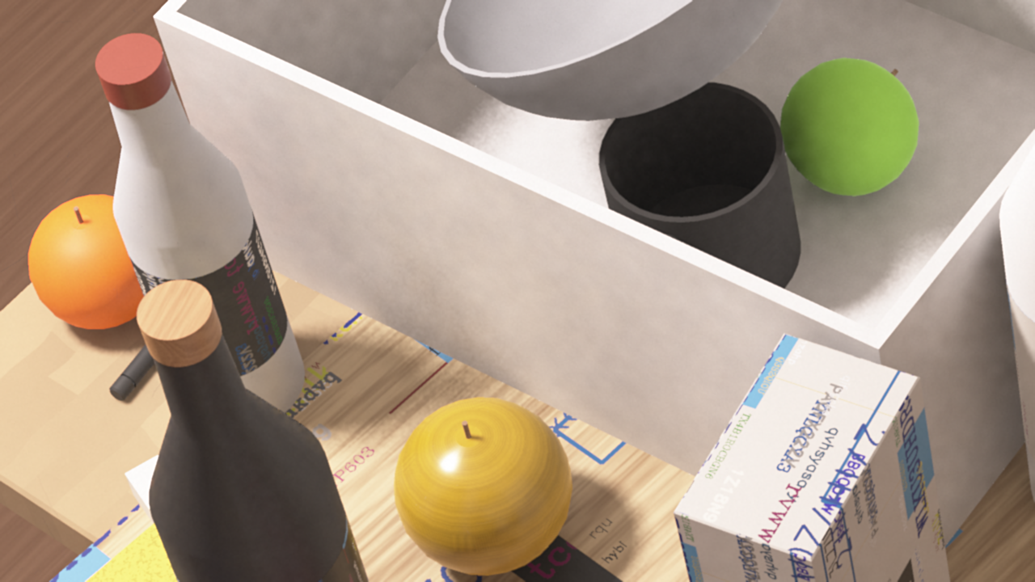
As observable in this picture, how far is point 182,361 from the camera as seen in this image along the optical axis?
5.216 feet

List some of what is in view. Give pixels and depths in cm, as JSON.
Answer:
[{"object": "mug", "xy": [706, 176], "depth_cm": 197.0}]

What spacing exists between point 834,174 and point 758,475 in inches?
11.95

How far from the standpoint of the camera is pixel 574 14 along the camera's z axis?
197.8 centimetres

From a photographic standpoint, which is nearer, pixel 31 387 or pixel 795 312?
pixel 795 312

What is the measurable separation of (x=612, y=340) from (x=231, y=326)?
0.594ft

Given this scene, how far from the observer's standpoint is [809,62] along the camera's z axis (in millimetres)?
2019

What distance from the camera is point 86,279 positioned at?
6.386ft

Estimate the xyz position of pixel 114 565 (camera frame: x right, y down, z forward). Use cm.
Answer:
(-18.2, 12.4, 184.5)

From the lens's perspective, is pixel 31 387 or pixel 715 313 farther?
pixel 31 387

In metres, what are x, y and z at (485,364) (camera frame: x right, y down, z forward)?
(-0.015, 0.035, 1.925)

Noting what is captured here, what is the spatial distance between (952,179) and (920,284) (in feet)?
0.854

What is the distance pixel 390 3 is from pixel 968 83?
0.288 metres

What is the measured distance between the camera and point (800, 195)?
1.966 m

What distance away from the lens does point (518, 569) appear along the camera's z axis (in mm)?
1857

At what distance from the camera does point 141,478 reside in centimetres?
190.5

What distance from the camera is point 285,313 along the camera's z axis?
191.6cm

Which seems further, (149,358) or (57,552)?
(57,552)
